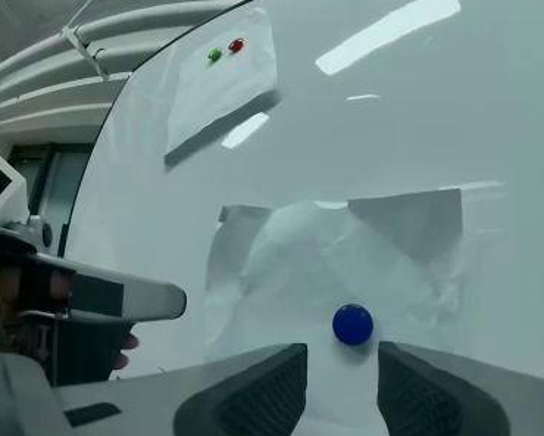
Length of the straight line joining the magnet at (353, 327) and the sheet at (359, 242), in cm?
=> Approximately 6.3 cm.
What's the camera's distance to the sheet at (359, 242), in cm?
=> Approximately 15.5 cm.
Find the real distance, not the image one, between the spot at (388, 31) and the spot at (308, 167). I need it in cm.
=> 20.8 cm or so.
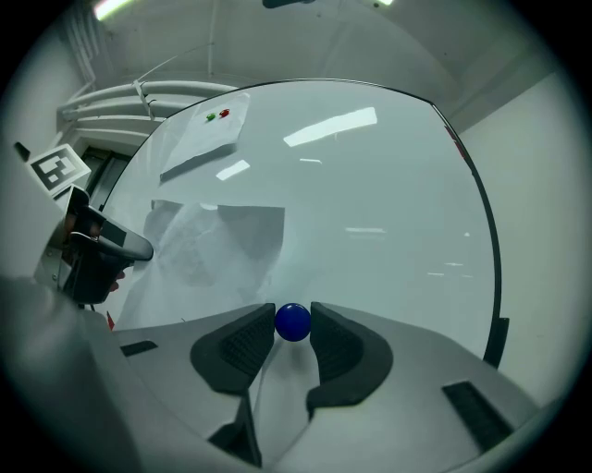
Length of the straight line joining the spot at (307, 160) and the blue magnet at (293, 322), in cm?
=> Approximately 18.5 cm.
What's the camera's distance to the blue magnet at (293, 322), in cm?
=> Approximately 9.6 cm.
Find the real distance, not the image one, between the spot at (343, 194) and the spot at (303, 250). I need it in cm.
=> 7.9 cm or so.
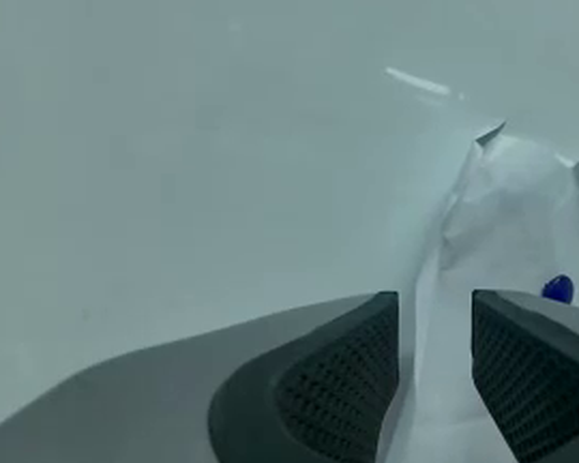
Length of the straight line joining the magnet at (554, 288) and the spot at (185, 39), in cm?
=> Approximately 24.0 cm.
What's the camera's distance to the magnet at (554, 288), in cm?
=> Approximately 16.3 cm.
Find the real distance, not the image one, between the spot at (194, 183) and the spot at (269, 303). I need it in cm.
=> 5.5 cm or so.
